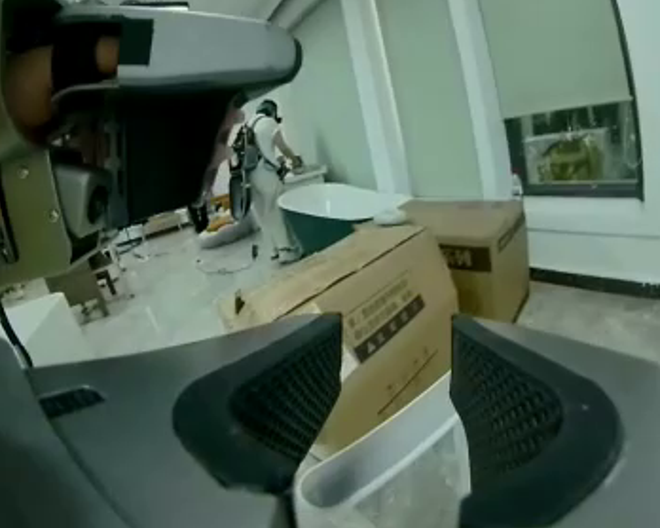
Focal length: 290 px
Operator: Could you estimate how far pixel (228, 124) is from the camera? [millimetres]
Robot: Roughly 137 millimetres.
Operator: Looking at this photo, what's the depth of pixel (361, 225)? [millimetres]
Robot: Depth: 1470 millimetres.
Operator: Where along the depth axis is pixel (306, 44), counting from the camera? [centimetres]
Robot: Pixel (306, 44) sits about 250.6 centimetres away.
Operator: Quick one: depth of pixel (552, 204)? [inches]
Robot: It's roughly 48.9 inches from the lens.
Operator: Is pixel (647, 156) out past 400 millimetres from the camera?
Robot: yes
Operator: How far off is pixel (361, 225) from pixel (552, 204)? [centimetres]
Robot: ~106.2 centimetres
